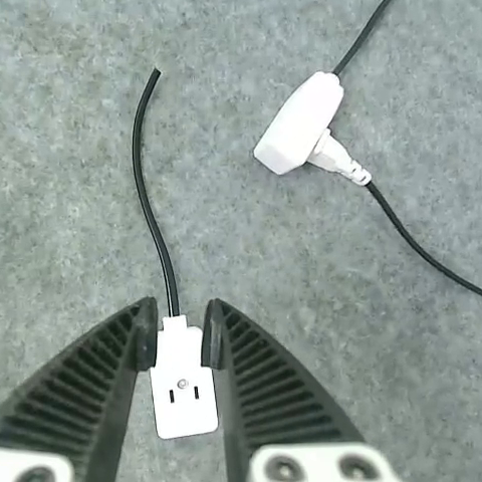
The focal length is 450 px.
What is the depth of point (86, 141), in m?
0.234
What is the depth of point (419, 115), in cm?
26.6
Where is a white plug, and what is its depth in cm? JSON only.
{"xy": [184, 401], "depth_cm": 21.6}
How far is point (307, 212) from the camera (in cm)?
25.1
